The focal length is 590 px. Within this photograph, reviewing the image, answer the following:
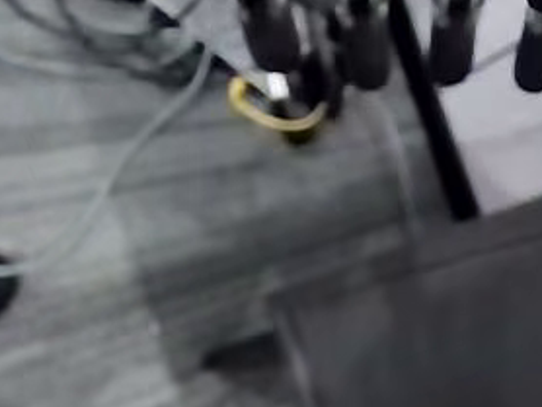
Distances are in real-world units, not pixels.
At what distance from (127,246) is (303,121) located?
0.25m

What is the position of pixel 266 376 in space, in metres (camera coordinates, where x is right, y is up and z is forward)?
(-0.003, -0.193, 0.673)

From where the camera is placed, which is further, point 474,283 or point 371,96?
point 371,96

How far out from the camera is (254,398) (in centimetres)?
66.2

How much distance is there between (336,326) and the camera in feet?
1.21

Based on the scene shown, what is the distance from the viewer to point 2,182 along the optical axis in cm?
62.1

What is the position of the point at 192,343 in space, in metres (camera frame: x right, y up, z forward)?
(-0.078, -0.146, 0.651)

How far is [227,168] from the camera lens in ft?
2.36

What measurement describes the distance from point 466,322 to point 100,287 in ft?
1.45

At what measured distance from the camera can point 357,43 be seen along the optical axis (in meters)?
0.18

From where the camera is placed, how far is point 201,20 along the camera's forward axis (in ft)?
2.32

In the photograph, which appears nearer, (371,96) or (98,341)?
(98,341)

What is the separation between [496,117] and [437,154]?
12.9 centimetres

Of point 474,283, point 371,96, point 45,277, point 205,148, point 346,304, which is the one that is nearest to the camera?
point 474,283

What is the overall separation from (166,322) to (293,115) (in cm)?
28.6

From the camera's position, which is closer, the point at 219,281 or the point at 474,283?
the point at 474,283

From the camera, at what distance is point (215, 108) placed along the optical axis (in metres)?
0.73

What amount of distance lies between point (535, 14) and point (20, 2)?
2.084 ft

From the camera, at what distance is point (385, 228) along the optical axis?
80.0 cm

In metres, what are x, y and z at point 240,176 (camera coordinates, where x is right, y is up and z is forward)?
(-0.032, 0.033, 0.725)

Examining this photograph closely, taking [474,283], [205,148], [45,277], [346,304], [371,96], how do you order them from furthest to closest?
[371,96], [205,148], [45,277], [346,304], [474,283]

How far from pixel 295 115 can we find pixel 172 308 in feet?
0.90

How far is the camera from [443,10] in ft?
0.56
